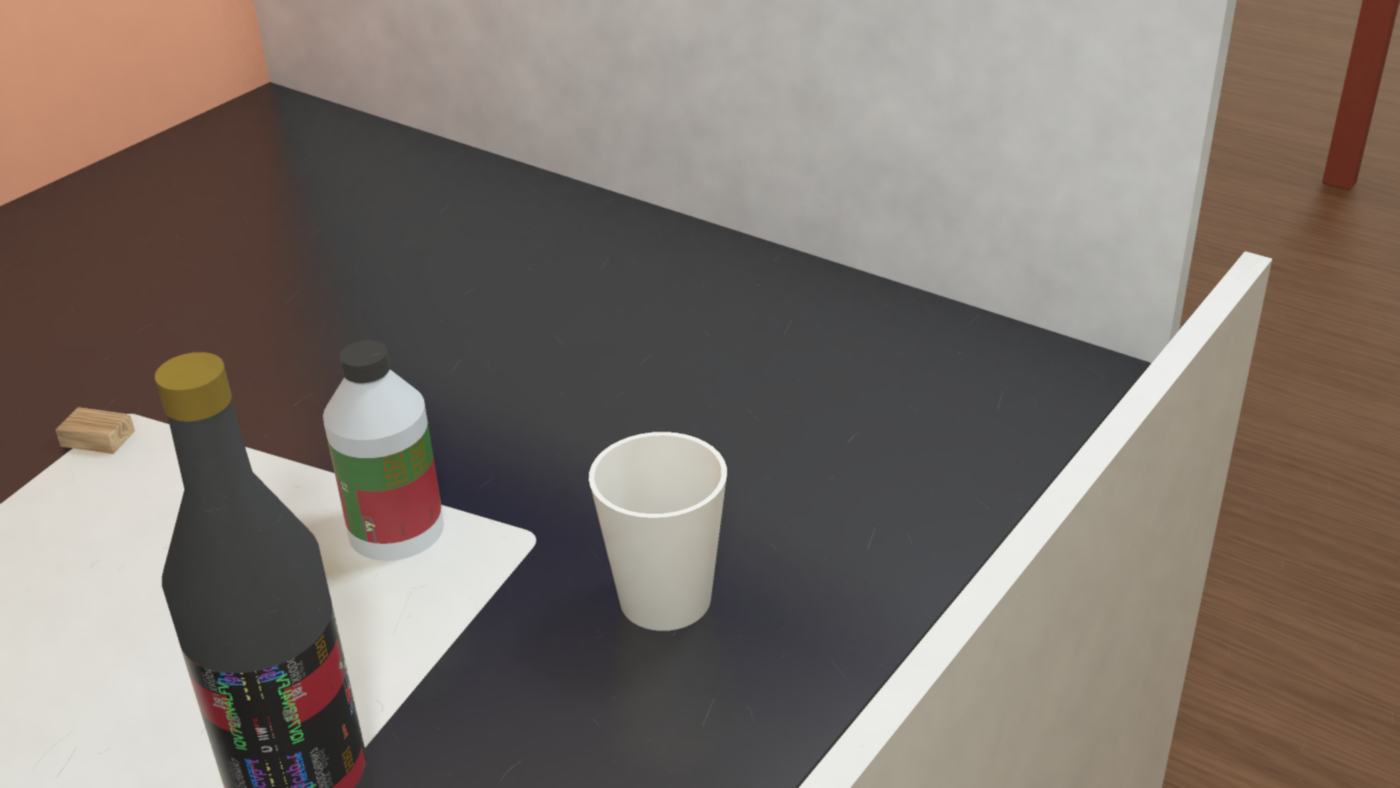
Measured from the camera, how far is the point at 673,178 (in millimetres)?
1412

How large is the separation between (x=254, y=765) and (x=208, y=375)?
22.0cm

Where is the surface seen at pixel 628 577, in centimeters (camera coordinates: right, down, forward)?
(-4.4, 11.3, 95.5)

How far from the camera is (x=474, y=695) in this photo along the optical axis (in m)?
0.938

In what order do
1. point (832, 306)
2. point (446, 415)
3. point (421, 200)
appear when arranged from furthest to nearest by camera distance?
point (421, 200), point (832, 306), point (446, 415)

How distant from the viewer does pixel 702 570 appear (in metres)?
0.957

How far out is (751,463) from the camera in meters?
1.117

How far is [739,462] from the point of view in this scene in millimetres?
1118

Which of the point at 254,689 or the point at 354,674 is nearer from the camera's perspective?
the point at 254,689

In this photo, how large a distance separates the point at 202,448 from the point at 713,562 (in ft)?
1.198

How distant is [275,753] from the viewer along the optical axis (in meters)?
0.783

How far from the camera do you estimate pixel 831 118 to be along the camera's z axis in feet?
4.175

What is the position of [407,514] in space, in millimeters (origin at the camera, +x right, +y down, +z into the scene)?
(-193, 80, 1024)

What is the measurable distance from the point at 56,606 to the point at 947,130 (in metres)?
0.732

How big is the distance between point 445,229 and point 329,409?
0.447m

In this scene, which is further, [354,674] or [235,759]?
[354,674]

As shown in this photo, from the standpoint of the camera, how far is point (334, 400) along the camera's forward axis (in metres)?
0.996
